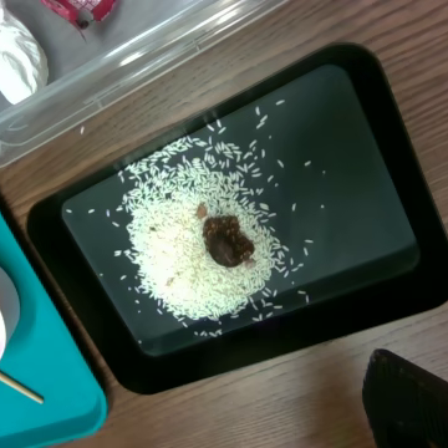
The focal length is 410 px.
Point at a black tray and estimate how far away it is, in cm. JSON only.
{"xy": [378, 273], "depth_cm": 30.9}
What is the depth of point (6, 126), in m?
0.33
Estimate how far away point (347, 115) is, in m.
0.28
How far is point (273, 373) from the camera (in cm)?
35.8
